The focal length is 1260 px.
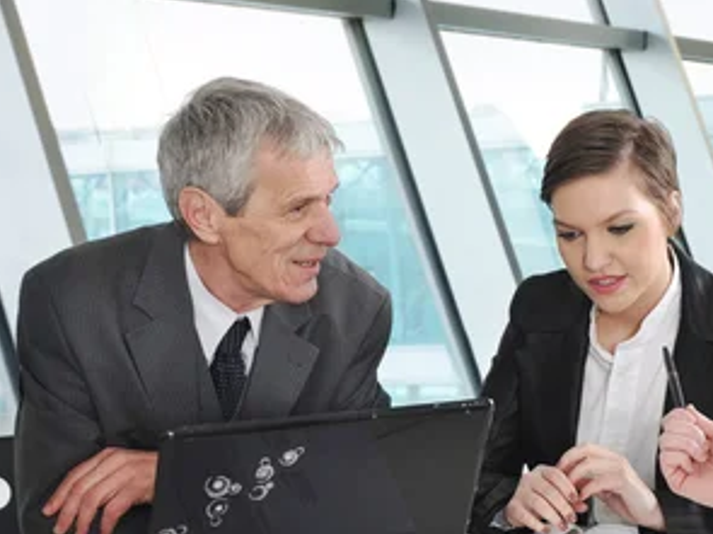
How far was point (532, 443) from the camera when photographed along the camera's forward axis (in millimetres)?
2381

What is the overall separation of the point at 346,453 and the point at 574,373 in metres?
0.88

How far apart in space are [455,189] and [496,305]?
442 mm

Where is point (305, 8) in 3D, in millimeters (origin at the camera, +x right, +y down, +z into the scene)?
(-159, -825, 4078)

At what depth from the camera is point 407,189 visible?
4520mm

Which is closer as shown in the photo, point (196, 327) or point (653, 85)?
point (196, 327)

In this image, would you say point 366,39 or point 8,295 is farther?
point 366,39

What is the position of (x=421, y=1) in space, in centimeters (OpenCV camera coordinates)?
(22, -90, 430)

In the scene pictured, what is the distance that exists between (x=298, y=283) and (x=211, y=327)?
17 centimetres

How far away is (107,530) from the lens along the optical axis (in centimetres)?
191

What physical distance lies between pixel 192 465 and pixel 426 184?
120 inches

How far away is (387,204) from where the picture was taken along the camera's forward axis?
14.8 feet

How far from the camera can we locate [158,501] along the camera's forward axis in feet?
4.95

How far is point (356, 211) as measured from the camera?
4.46 m

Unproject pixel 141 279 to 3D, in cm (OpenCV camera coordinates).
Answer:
(-36, 2, 221)

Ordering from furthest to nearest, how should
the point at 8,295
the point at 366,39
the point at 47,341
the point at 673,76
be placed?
1. the point at 673,76
2. the point at 366,39
3. the point at 8,295
4. the point at 47,341

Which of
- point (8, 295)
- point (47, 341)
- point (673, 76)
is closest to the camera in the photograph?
point (47, 341)

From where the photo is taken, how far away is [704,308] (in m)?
2.25

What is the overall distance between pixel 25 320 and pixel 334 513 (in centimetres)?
83

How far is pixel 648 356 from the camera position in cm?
230

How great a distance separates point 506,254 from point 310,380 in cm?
226

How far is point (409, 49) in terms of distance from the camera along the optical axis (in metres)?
4.35
